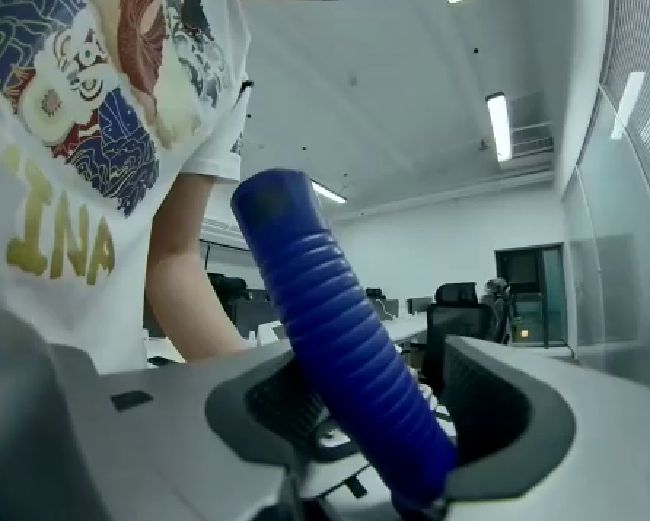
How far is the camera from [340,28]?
1.56 meters

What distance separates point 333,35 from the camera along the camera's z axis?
1.65 meters

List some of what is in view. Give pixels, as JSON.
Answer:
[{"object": "ribbed blue grip", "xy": [346, 330]}]

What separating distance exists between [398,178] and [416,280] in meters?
2.07

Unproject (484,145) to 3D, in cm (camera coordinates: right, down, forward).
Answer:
(254.2, -187.1, 260.6)

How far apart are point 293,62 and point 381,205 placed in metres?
3.37

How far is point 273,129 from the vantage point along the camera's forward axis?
10.055 feet

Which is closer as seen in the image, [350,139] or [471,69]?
[471,69]

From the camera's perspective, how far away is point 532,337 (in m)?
2.65

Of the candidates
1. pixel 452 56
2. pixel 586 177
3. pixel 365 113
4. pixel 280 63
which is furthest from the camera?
pixel 365 113

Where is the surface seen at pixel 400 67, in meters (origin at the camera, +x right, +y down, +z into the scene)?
(0.749, -2.242, 1.851)

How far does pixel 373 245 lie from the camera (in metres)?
4.92

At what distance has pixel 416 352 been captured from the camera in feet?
6.54

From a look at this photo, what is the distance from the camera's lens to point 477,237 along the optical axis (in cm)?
334.8

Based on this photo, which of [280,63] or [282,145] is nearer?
[280,63]

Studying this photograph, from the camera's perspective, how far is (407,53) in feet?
5.45

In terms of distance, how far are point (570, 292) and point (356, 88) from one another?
4402 mm

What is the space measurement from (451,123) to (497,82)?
0.90 metres
